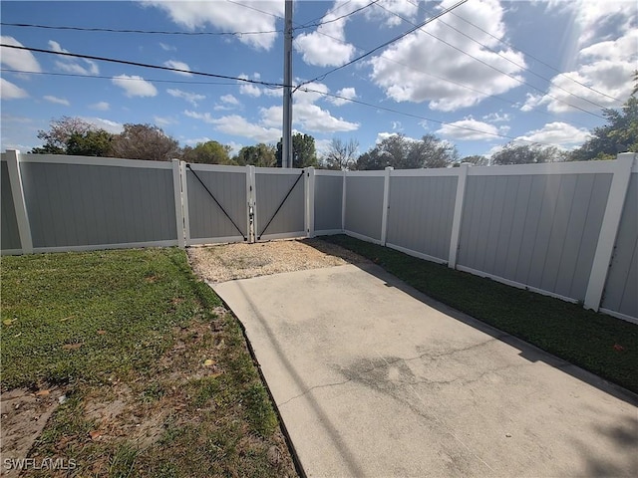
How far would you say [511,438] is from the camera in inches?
72.4

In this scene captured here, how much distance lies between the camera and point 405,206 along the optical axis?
663 cm

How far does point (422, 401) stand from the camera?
2178 mm

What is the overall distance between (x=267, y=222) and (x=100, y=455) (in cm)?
654

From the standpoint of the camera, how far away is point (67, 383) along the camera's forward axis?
224 centimetres

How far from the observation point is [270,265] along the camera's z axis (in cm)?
574

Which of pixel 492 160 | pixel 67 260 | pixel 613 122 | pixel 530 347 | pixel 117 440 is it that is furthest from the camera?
pixel 492 160

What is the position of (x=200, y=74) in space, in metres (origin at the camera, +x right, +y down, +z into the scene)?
(-2.89, -4.04, 6.66)

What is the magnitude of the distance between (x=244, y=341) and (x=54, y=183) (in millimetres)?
5803

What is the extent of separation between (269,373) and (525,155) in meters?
37.6

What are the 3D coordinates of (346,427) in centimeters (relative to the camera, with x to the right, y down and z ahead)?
(19, 132, 190)

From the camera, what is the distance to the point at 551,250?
410cm

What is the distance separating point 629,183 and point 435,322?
289 centimetres

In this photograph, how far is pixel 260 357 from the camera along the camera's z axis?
8.87ft

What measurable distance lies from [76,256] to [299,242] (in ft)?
16.5

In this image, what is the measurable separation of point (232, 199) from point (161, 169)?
174cm

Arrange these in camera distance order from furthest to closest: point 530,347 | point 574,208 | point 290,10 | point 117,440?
point 290,10 → point 574,208 → point 530,347 → point 117,440

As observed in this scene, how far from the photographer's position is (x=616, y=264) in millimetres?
3492

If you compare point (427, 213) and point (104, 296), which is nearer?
point (104, 296)

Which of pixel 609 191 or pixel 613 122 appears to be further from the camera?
pixel 613 122

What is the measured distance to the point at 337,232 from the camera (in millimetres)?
9234

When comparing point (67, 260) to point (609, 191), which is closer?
point (609, 191)

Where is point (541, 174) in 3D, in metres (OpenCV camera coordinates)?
(3.38, -0.97, 4.12)
